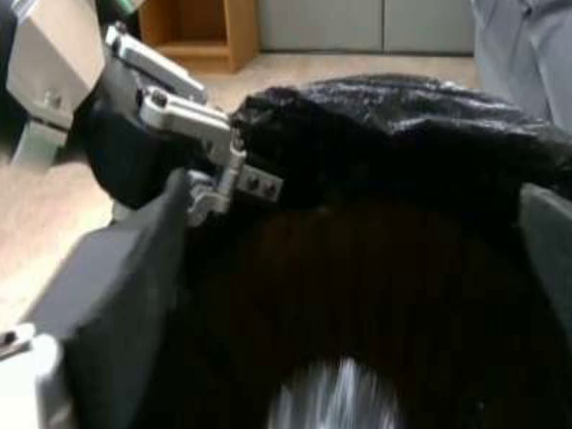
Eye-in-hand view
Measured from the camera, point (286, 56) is 1.99 m away.
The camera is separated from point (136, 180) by 0.19 m.
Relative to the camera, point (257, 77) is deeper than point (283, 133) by 1.59 m.
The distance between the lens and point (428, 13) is 1.82 m.
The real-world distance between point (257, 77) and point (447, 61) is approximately 0.73 m.
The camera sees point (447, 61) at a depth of 1.78 m.
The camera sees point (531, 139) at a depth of 0.19 m.
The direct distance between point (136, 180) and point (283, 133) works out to 0.06 m.
